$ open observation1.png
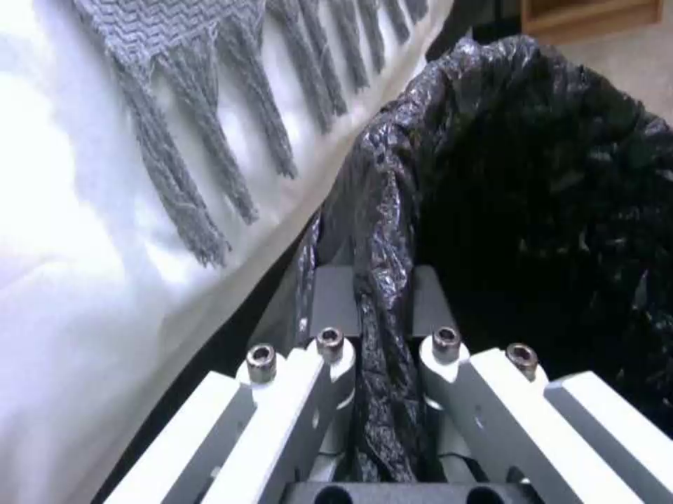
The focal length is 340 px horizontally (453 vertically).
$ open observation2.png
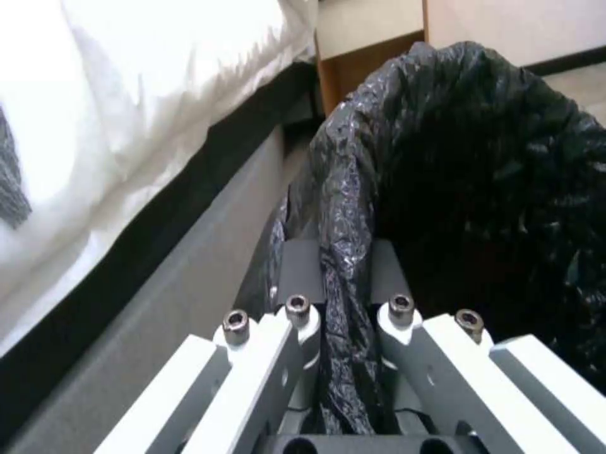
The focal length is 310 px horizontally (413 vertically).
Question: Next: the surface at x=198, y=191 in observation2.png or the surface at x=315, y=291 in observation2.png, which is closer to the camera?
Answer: surface at x=315, y=291 in observation2.png

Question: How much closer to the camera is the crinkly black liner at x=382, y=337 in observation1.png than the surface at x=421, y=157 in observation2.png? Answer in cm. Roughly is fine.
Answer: 7

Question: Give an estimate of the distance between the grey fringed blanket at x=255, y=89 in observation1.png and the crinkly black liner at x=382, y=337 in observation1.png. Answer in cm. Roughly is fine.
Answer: 20

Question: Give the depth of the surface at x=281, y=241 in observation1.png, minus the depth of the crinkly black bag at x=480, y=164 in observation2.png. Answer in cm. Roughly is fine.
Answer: 12

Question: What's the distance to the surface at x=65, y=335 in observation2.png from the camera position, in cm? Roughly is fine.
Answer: 35

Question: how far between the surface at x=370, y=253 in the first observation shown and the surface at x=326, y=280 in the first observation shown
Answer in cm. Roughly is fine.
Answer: 2

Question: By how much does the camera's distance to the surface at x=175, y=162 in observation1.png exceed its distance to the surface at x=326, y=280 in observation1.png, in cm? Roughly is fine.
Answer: 9

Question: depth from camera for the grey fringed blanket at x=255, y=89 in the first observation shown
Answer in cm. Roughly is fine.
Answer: 25

